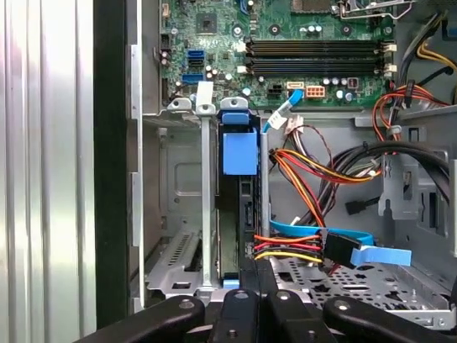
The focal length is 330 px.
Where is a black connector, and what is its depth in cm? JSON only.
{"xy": [339, 245], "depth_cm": 16.4}
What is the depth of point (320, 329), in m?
0.089
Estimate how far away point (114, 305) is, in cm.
19.3
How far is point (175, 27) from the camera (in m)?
0.350
